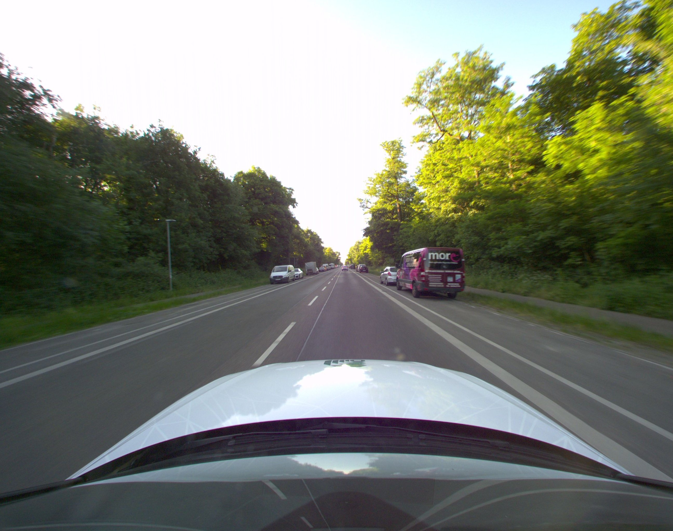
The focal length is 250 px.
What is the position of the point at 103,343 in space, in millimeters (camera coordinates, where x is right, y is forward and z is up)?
(-5321, 5628, -1766)

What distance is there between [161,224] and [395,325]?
20.9 meters

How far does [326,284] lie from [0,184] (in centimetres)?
1690

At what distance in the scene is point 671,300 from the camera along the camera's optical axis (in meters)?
6.98

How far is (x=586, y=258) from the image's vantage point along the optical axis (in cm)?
1097

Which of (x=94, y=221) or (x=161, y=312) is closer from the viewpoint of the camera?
(x=161, y=312)

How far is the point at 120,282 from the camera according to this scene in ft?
48.5

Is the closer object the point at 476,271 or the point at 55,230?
the point at 55,230

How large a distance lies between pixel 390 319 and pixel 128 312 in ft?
32.5

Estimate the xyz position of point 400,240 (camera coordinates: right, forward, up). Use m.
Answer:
(9.85, 41.88, 3.91)

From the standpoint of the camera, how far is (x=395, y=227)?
44.4 metres

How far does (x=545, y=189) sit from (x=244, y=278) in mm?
30151

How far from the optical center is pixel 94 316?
28.4 feet

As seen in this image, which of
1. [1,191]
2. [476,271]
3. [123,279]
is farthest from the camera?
[476,271]

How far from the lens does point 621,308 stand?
7.95 m

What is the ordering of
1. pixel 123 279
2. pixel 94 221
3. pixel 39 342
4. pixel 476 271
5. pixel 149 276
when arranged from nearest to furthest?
pixel 39 342 → pixel 94 221 → pixel 123 279 → pixel 149 276 → pixel 476 271

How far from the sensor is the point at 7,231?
28.0ft

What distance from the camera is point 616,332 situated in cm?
558

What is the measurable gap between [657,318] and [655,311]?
27cm

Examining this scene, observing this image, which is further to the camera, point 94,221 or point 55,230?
point 94,221

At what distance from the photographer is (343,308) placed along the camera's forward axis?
8.90 meters

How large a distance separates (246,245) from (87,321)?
23.8m

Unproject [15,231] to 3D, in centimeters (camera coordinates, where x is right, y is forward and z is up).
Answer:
(-1108, 857, 109)
